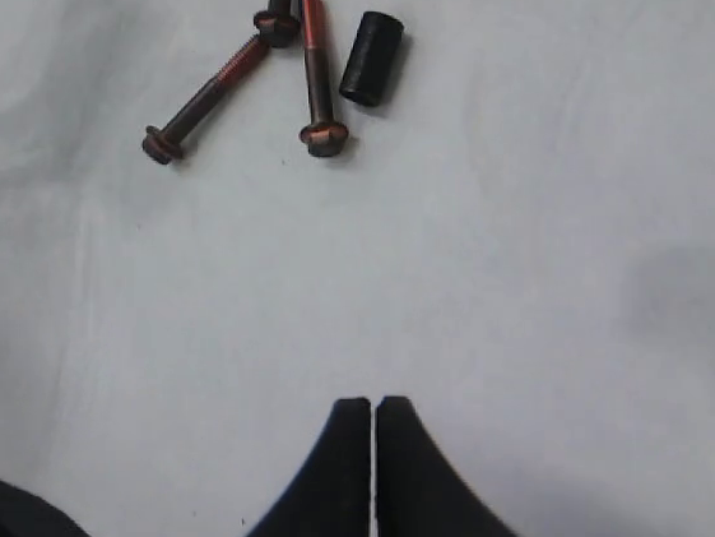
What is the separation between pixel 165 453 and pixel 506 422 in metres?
0.144

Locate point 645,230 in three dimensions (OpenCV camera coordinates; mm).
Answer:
(92, -12, 198)

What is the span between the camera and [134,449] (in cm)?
27.1

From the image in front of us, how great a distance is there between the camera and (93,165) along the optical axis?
10.99 inches

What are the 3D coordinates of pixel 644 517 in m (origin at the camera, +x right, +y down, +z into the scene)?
(0.087, 0.076, 0.193)

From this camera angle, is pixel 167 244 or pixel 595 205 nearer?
pixel 595 205

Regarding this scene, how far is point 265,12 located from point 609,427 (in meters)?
0.186

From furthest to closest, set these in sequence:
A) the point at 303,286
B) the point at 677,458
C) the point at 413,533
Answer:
the point at 303,286 > the point at 677,458 > the point at 413,533

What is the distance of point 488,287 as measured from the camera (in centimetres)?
21.6

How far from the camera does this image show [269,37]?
230 millimetres

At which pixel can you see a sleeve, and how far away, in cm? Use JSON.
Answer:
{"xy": [374, 58], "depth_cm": 21.4}

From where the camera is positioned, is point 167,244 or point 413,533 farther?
point 167,244

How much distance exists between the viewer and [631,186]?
200mm

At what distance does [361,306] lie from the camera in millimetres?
233

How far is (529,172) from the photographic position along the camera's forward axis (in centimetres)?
21.1

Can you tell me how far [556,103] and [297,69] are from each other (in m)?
0.099

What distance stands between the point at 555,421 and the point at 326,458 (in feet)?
0.434

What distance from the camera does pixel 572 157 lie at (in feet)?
0.677
